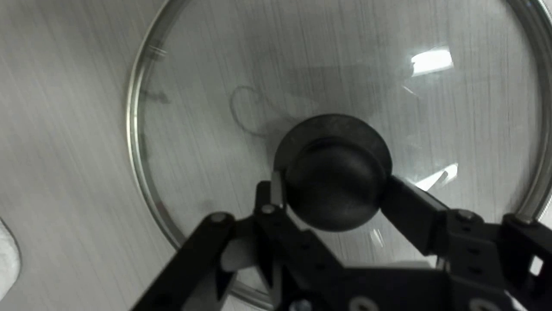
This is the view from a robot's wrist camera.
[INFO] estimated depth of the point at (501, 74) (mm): 171
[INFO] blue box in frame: False.
